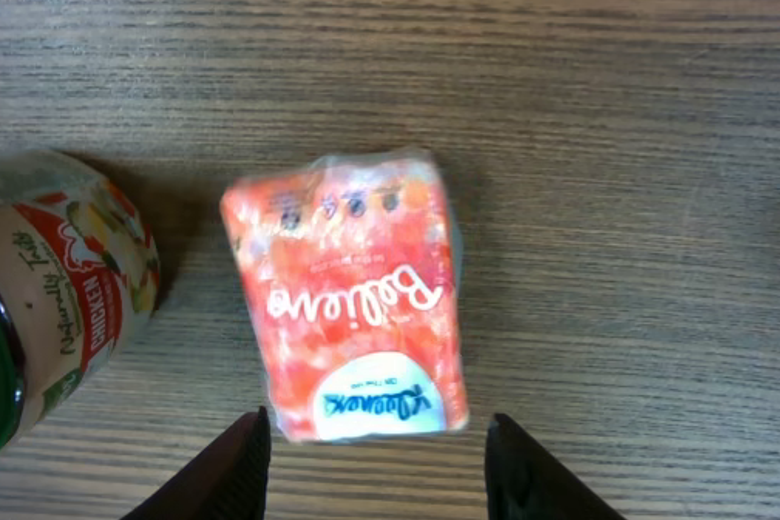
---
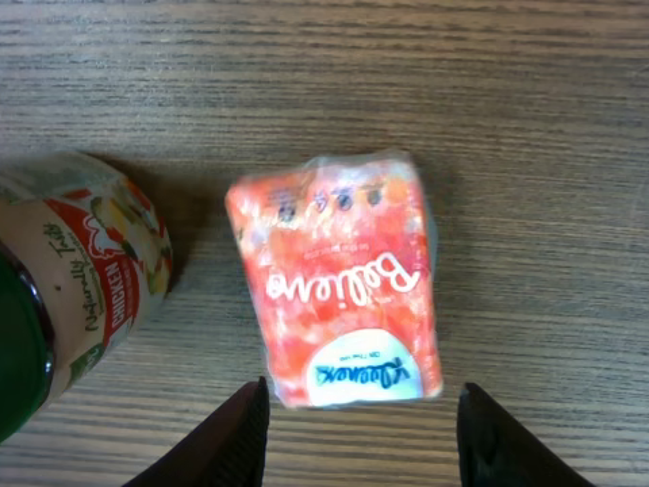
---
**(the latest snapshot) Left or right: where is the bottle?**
left

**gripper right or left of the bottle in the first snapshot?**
right

